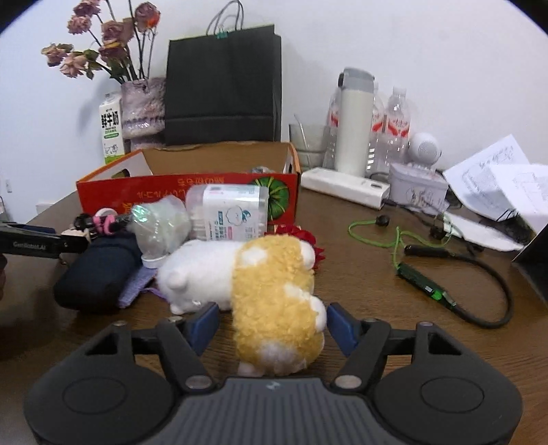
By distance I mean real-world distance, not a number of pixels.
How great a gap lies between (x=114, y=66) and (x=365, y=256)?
696 mm

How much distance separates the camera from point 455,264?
262 millimetres

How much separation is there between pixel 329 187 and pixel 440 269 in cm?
23.4

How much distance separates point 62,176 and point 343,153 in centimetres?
107.3

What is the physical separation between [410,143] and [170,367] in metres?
0.62

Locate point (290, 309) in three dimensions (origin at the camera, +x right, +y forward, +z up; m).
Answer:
(0.008, 0.137, -0.034)

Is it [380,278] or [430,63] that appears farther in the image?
[430,63]

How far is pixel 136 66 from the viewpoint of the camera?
0.43 metres

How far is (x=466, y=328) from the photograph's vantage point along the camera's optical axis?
0.582ft

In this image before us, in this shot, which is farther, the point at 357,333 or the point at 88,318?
the point at 88,318

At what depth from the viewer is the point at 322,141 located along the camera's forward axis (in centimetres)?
50.5

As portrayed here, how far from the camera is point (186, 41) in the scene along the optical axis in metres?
0.40

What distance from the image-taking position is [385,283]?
0.775 ft

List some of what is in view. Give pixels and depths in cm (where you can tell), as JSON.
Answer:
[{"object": "black paper bag", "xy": [222, 81], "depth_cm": 44.4}, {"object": "green cable", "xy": [410, 253]}, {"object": "dark pouch", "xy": [99, 270], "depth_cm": 18.7}, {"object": "power strip", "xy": [345, 187], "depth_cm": 40.4}, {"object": "white flask", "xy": [354, 120], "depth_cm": 41.2}, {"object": "milk carton", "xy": [111, 128], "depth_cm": 53.2}]

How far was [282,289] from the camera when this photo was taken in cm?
14.8

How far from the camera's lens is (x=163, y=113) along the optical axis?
0.52 m

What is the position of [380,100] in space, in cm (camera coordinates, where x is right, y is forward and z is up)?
(24.7, 48.9, 34.3)

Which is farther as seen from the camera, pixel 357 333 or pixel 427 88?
pixel 427 88
